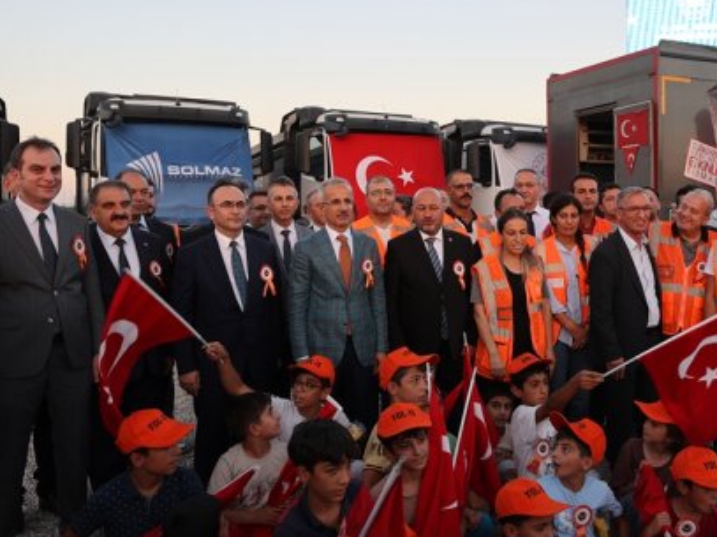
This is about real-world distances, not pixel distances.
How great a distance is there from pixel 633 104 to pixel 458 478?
551cm

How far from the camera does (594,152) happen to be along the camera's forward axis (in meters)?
9.13

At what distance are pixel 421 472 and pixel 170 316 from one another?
1.59 metres

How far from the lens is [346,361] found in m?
4.85

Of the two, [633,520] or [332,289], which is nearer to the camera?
[633,520]

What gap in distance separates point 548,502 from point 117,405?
91.8 inches

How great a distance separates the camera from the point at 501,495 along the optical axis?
3052 mm

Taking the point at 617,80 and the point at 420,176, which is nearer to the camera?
the point at 617,80

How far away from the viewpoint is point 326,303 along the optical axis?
15.5 feet

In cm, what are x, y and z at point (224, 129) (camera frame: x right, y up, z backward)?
(-168, 178, -966)

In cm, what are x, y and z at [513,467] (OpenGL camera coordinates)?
(89, -114, -422)

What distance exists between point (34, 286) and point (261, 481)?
4.85 feet

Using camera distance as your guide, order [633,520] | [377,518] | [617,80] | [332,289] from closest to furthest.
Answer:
[377,518], [633,520], [332,289], [617,80]

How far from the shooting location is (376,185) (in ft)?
17.4

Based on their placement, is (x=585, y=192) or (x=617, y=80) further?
(x=617, y=80)

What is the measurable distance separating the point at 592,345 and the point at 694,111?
385 centimetres

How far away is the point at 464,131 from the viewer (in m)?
11.0

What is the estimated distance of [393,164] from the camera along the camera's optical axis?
32.9 feet

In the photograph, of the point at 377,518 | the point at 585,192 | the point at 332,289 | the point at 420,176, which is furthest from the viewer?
the point at 420,176

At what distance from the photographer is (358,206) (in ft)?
32.6

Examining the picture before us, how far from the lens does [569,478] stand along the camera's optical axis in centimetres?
349

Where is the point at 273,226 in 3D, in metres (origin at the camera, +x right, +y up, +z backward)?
(-0.65, 0.34, -5.93)

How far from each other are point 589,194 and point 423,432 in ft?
10.7
